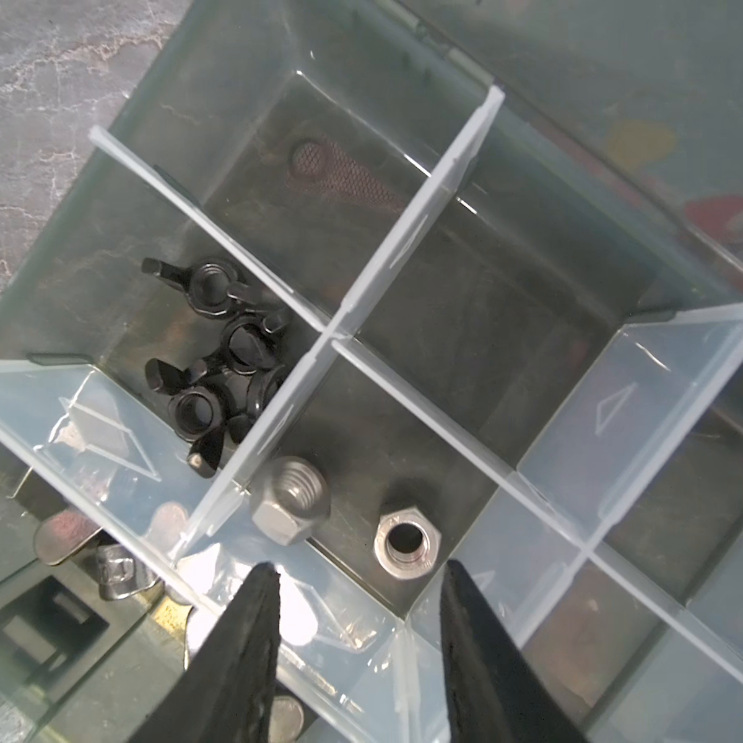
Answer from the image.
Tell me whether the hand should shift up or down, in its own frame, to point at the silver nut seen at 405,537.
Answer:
Down
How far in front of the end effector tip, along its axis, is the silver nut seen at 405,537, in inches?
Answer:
1.7 in
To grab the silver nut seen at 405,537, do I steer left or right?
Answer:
Right
